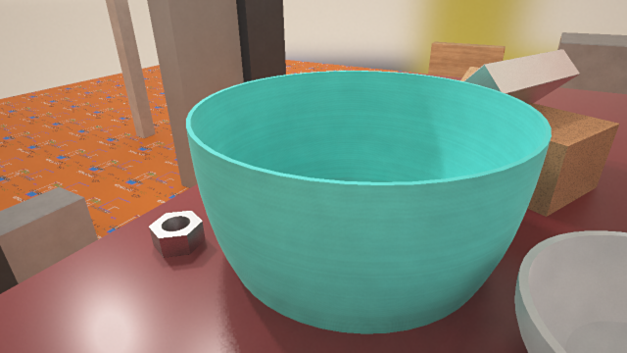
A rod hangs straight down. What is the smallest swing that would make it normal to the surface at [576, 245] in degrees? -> 87°
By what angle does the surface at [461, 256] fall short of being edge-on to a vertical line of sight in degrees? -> 6°
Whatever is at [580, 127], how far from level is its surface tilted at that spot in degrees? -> 0°
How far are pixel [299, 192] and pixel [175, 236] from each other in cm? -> 14.1 cm
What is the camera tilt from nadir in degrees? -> 63°
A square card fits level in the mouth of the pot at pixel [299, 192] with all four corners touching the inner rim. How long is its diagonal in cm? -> 20.9 cm
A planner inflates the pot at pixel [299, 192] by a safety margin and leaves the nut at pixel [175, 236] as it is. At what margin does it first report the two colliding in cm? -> 1.4 cm
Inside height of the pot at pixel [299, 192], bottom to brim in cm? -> 9.8 cm
